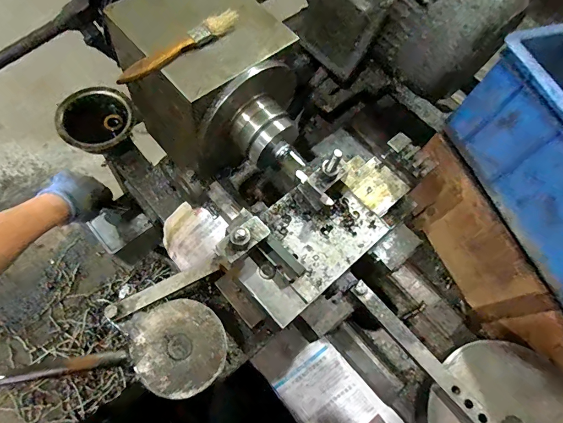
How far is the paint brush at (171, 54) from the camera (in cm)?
39.4
